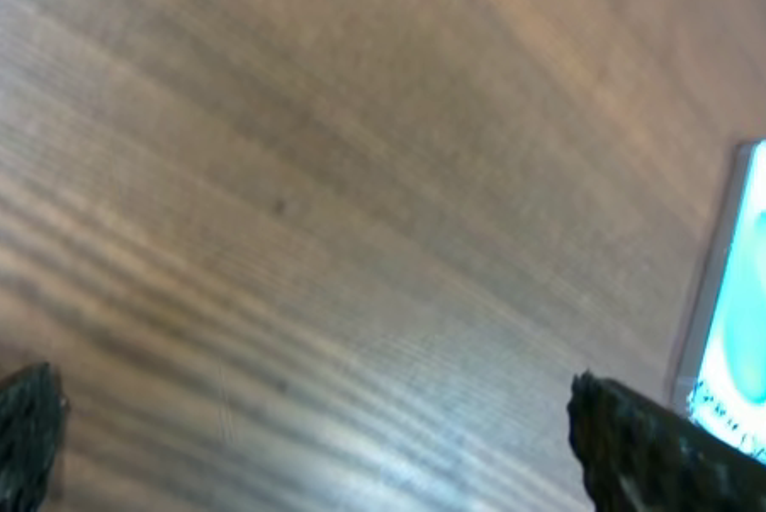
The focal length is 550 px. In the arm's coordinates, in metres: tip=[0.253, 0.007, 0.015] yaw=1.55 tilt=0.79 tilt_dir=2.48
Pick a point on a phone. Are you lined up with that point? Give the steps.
Phone: pixel (727, 392)
Going straight down, the gripper lands at: (251, 378)
Error right in the picture ≈ 0.203 m
Error up in the picture ≈ -0.019 m
Picture right, in the arm's axes = (cos(yaw), sin(yaw)) = (cos(1.55), sin(1.55)) = (0.021, 1.000)
Picture up, in the arm's axes = (-sin(yaw), cos(yaw)) = (-1.000, 0.021)
Move = error right × picture right + error up × picture up = 0.203 × (0.021, 1.000) + (-0.019) × (-1.000, 0.021) = (0.023, 0.203) m
New position = tip + move = (0.253, 0.007) + (0.023, 0.203) = (0.276, 0.210) m
Distance to move = √(0.023² + 0.203²) = 0.204 m
Lined up (within 0.02 m)? 0.204 ≥ 0.02, so no
